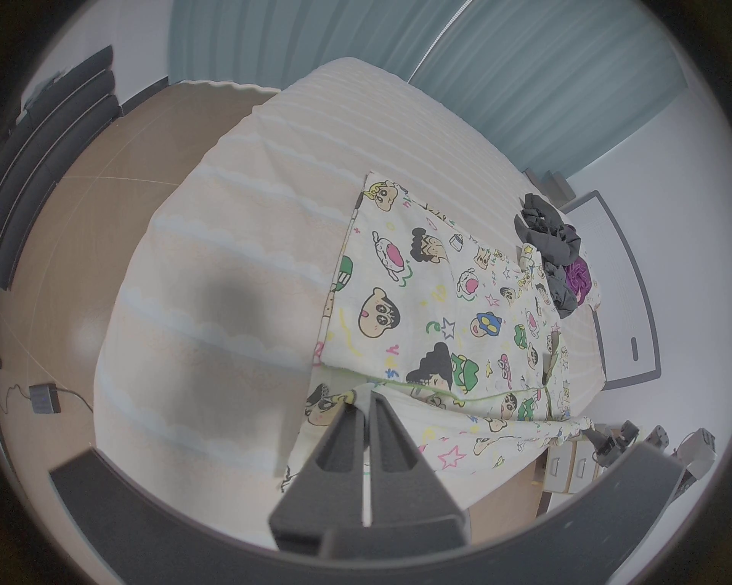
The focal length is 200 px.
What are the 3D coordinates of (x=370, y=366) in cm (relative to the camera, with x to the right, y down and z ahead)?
(0.4, 5.8, 15.0)

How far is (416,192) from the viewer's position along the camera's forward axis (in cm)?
28.8

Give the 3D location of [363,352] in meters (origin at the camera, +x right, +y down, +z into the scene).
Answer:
(-0.001, 0.047, 0.152)

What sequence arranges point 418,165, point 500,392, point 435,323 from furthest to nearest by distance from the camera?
point 418,165 → point 500,392 → point 435,323

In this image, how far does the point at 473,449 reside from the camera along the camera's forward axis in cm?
15.3

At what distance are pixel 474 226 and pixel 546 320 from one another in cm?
29.4

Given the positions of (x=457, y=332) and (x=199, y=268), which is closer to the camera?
(x=199, y=268)

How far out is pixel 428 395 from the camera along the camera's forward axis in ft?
0.521

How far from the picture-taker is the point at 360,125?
1.010 ft

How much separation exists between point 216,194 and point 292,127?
17.5 cm

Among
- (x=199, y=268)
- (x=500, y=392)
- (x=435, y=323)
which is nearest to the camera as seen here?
(x=199, y=268)

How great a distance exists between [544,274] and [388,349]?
539 mm

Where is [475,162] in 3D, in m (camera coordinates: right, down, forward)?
(0.362, -0.429, 0.524)

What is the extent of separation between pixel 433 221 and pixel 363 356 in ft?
0.700

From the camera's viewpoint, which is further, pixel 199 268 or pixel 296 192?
pixel 296 192

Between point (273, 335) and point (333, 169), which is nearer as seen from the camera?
point (273, 335)

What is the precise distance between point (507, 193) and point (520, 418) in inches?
27.77

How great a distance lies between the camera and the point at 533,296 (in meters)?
0.354

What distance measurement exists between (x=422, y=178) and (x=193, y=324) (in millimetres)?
377

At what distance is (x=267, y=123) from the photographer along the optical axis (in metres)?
0.218

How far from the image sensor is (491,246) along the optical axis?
340 mm

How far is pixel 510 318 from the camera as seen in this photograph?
0.283 m

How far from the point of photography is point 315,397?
13.4 centimetres
